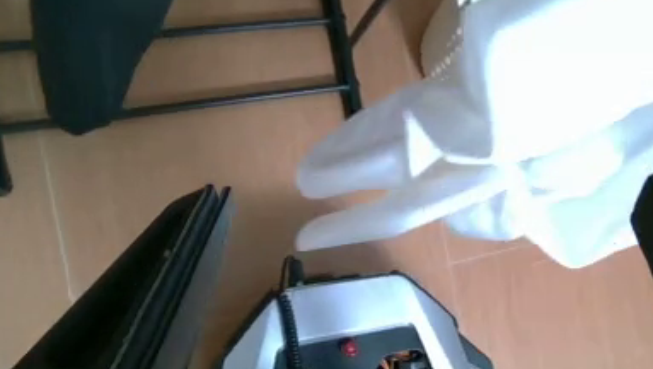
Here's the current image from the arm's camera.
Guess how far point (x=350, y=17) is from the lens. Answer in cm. 136.3 cm
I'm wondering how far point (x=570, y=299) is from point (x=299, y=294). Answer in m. 0.805 m
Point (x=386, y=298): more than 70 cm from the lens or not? yes
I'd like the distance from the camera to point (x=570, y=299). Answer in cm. 139.0 cm
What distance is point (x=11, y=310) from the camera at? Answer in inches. 43.1 in
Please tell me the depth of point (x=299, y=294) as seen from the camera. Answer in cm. 98.4 cm
